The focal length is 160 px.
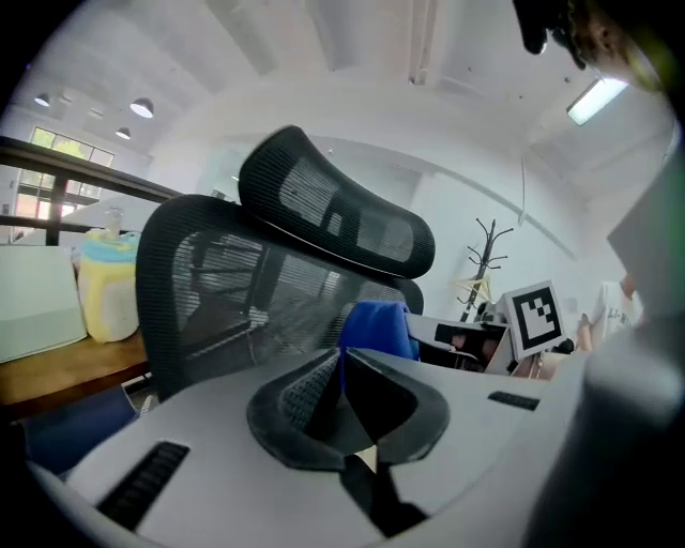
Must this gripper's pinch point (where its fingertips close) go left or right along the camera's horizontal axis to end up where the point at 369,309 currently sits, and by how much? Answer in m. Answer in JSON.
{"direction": "right", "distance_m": 0.030}

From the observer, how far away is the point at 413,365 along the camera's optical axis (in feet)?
0.244

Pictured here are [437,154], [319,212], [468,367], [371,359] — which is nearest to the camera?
[371,359]

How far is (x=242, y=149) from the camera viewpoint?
231.3 centimetres

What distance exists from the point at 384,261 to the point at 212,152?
3816mm

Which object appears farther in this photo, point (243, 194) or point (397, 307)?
point (397, 307)

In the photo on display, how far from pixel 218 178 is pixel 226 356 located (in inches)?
147.01

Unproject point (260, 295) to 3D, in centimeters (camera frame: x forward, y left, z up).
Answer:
(19.7, 10.4, -3.2)

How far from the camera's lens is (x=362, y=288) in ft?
0.992

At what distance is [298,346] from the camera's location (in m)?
0.236

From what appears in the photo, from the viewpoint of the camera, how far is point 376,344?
181mm

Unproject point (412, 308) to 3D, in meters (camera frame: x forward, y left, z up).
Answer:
(0.386, -0.183, -0.095)

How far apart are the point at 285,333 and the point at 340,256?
0.145 meters

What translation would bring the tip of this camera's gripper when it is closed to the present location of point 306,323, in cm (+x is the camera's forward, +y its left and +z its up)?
(13.2, 6.1, -2.8)

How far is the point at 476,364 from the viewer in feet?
0.432

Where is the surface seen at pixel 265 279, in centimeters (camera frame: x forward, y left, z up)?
(19.9, 9.7, -1.1)

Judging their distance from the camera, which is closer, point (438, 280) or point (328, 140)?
point (438, 280)

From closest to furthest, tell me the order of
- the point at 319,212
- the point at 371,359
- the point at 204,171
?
1. the point at 371,359
2. the point at 319,212
3. the point at 204,171

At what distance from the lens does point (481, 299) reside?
103.6 centimetres

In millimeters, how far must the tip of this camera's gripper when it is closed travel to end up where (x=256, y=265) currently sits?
151

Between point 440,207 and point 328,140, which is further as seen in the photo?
point 328,140

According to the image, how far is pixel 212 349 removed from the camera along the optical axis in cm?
15.9

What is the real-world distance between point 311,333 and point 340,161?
8.867 ft

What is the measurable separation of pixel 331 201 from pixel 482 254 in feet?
5.291

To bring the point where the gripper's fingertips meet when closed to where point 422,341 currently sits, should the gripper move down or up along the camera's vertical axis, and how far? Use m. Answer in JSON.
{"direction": "down", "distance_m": 0.027}

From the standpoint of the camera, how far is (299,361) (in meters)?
0.082

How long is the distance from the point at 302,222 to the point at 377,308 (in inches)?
5.93
